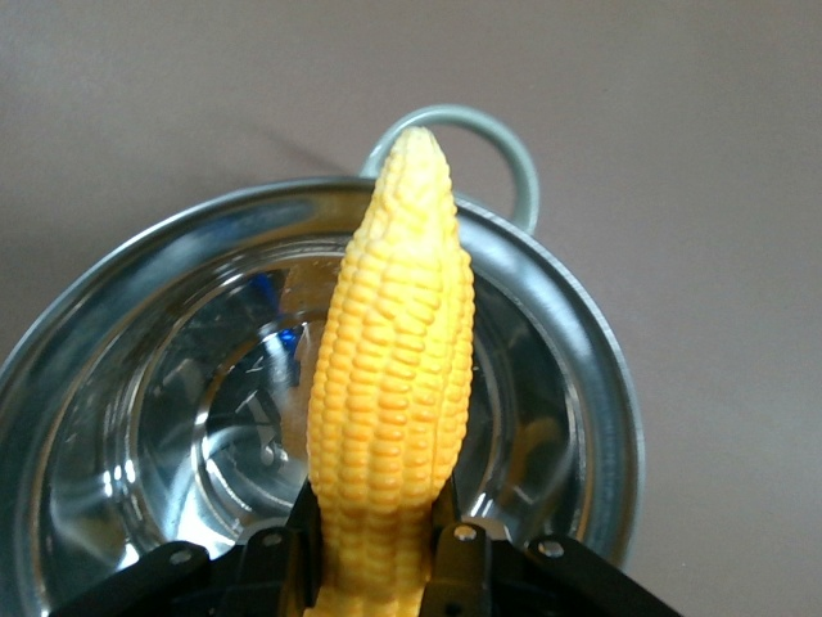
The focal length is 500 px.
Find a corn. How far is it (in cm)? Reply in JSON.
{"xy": [392, 378], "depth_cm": 12.5}
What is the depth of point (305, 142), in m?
0.285
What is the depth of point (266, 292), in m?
0.230
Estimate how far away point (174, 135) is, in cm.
26.7
